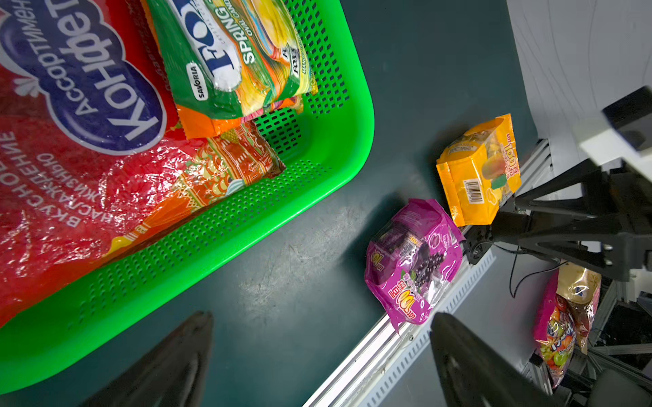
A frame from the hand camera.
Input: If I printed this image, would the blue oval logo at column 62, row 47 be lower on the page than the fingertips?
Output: no
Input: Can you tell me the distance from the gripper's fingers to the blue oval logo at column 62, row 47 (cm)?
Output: 21.2
